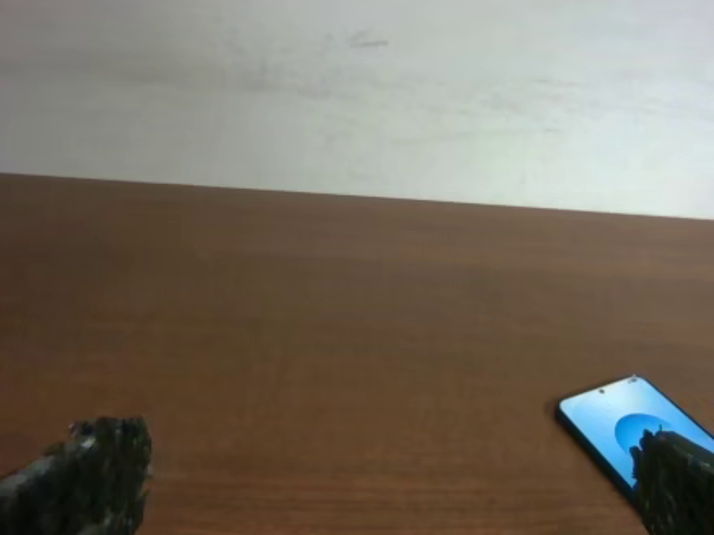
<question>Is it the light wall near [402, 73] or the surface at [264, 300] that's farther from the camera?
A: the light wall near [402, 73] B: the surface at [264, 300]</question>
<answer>A</answer>
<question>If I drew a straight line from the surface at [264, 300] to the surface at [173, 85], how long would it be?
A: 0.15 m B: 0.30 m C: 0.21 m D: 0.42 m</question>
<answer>B</answer>
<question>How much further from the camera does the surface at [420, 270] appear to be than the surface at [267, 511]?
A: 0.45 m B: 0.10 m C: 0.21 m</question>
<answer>C</answer>
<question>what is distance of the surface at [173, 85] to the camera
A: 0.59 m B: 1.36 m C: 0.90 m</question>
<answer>A</answer>
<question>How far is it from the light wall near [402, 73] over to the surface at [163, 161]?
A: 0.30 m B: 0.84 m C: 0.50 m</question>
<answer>A</answer>
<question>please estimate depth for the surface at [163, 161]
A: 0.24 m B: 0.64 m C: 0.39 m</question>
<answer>B</answer>
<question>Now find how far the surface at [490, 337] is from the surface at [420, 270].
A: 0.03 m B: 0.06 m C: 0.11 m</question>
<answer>C</answer>
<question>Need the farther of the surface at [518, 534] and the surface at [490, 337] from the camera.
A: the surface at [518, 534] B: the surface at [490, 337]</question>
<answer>B</answer>
